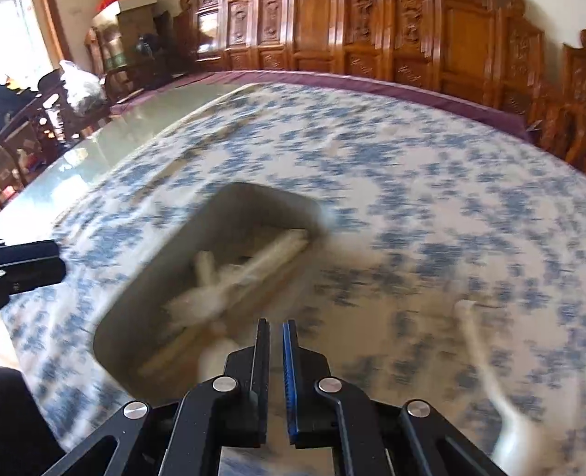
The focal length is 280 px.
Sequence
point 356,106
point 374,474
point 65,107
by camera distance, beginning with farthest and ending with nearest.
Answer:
point 65,107
point 356,106
point 374,474

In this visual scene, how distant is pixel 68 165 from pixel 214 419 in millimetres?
766

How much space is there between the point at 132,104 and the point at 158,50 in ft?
1.87

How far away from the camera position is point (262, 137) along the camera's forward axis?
1.509 feet

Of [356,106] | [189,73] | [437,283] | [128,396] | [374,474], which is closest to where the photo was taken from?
[374,474]

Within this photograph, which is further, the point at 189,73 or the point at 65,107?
the point at 189,73

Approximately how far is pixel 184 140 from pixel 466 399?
560mm

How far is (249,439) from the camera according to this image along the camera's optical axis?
0.06 meters

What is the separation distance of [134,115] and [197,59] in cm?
112.0

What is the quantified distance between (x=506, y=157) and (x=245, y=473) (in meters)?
0.59

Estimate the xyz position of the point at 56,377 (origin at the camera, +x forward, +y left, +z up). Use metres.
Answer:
(0.184, 0.235, -0.135)

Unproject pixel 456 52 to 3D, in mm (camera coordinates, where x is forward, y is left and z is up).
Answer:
(844, -686, 779)

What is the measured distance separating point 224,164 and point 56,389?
0.37 metres

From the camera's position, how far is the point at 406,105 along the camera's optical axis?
548 millimetres

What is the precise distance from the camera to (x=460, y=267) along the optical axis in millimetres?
249

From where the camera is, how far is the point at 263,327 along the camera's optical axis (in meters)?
0.11

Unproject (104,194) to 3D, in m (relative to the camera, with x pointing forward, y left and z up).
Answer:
(0.397, 0.313, 0.079)

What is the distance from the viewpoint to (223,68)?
1.45m

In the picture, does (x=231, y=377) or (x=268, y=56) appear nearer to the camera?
(x=231, y=377)

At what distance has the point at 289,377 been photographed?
8.2 centimetres

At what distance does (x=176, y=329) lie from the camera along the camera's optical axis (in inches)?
8.77

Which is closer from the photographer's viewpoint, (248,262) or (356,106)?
(248,262)

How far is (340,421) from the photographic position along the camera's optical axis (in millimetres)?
61
